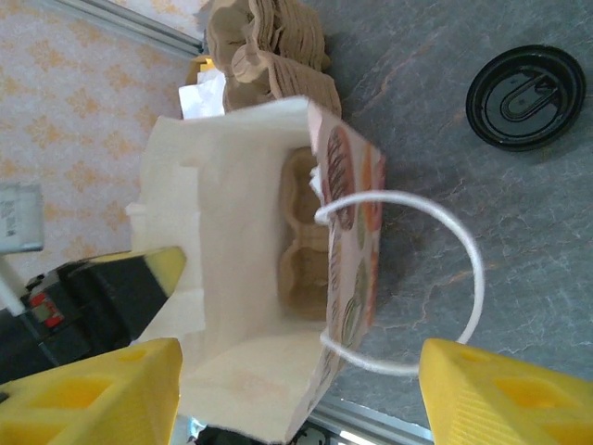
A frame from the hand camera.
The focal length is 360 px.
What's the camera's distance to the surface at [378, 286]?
approx. 46.8 centimeters
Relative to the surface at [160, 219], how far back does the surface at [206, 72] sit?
approx. 44.7 centimeters
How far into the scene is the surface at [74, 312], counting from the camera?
approx. 21.2 centimeters
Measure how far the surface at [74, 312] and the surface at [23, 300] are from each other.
approx. 3.1 centimeters
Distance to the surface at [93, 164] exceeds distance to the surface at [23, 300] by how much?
approx. 48.6 centimeters
